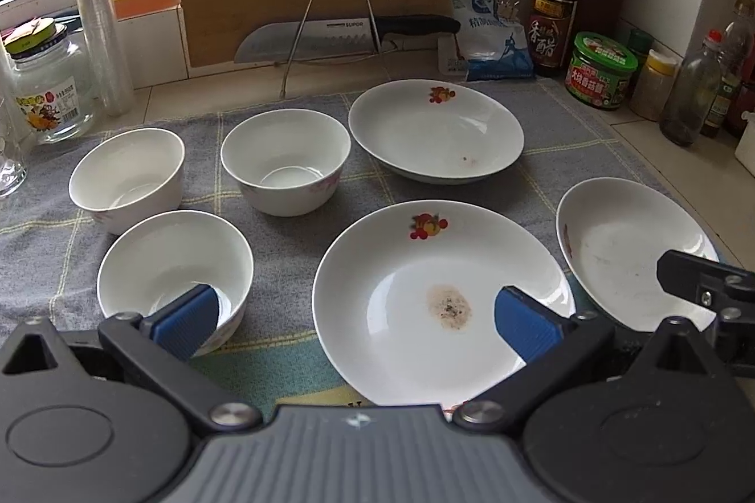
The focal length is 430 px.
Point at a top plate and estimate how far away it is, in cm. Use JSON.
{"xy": [430, 131], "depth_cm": 45.0}
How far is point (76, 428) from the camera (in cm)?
4.7
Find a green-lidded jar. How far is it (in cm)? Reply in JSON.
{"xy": [601, 69], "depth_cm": 49.3}
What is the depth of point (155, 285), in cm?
27.7
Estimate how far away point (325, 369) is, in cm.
25.6
